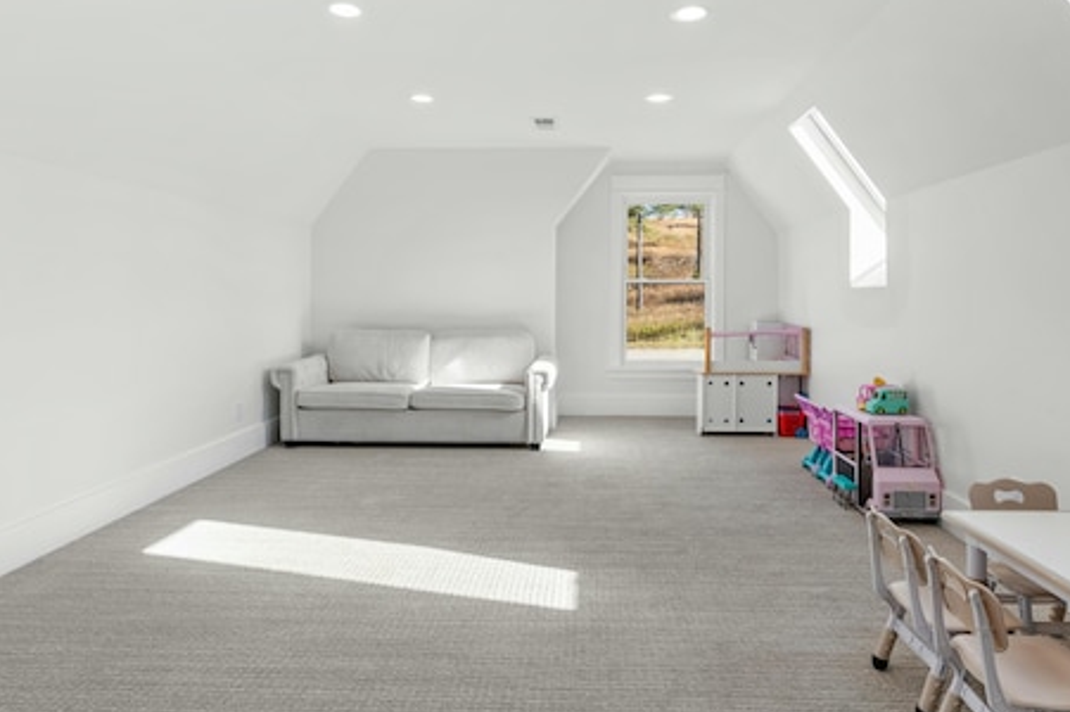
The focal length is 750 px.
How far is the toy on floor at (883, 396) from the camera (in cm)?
447.3
